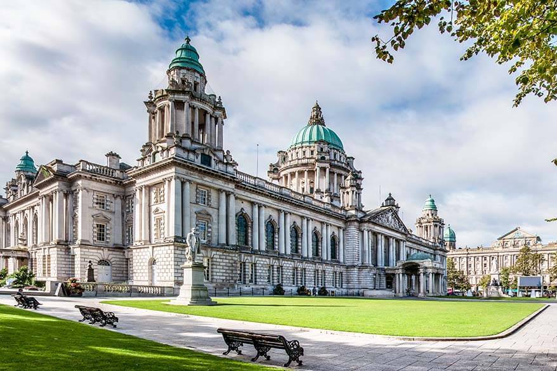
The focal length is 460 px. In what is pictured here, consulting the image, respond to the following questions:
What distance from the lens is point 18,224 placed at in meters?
66.3

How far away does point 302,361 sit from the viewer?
11695 mm

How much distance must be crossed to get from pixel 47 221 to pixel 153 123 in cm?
1707

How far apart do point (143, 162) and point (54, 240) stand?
13.4m

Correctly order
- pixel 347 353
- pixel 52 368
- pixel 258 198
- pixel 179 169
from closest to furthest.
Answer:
pixel 52 368
pixel 347 353
pixel 179 169
pixel 258 198

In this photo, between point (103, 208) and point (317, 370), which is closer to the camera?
point (317, 370)

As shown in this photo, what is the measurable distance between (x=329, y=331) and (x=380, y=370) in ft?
20.3

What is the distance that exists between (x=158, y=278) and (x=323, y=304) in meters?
18.2

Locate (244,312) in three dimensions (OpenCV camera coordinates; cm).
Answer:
(-187, 699, 2520)

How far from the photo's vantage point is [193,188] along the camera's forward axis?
161 ft

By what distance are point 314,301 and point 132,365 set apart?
105ft

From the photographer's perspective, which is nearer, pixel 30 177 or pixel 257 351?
pixel 257 351

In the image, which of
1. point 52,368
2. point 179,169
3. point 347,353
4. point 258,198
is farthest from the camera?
point 258,198

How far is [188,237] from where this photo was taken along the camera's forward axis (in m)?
31.6

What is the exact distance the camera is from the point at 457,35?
444 inches

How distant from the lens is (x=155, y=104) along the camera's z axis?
56.2 metres

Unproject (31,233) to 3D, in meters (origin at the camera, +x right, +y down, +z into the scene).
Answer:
(-32.49, 6.34, 60.16)

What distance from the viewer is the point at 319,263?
71.9 metres

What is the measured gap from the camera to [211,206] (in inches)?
2021

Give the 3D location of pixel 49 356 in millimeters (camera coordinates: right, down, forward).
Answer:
(-5099, 3808, 10172)

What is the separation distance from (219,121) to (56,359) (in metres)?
51.0

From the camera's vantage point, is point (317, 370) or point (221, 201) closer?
point (317, 370)

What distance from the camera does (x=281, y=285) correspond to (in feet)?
204
